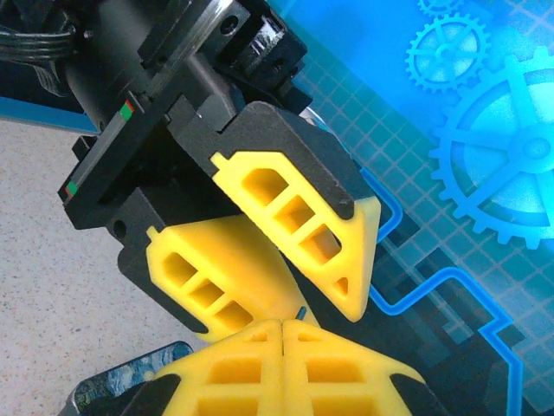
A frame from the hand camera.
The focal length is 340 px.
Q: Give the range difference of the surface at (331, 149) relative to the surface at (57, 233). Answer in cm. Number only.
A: -35.8
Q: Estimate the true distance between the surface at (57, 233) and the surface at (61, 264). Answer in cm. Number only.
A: 5.4
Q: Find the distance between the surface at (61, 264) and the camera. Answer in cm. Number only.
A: 43.7
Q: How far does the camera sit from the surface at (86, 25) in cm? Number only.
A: 10.9
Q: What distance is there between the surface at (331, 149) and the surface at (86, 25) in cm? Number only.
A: 8.9
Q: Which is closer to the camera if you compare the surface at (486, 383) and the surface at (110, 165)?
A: surface at (110, 165)
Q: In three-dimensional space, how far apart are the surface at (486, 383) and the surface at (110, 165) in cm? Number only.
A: 63.3
